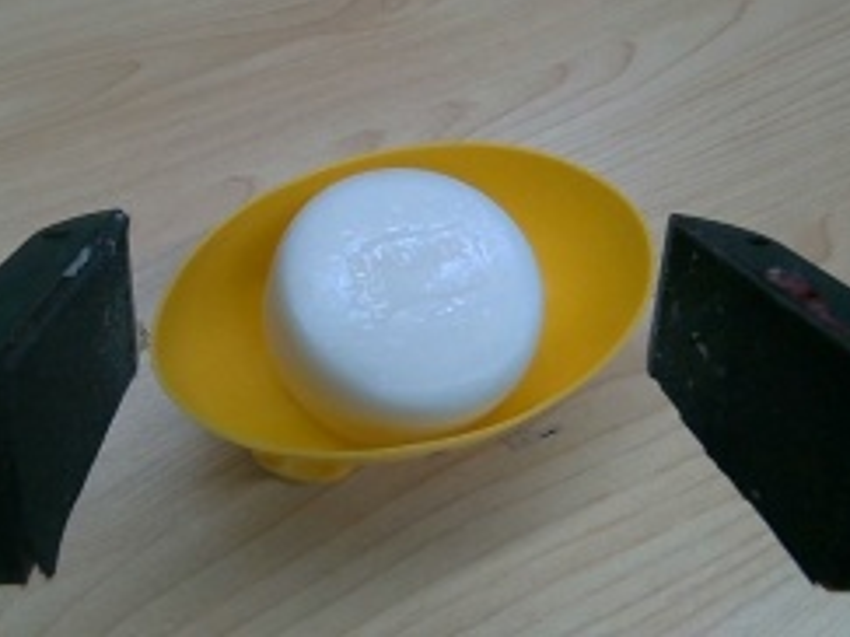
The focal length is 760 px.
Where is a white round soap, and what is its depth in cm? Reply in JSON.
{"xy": [407, 285], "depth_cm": 17.2}
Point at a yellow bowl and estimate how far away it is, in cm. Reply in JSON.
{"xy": [582, 225], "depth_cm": 20.3}
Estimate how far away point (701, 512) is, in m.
0.216
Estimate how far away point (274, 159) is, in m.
0.263
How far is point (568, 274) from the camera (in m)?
0.200
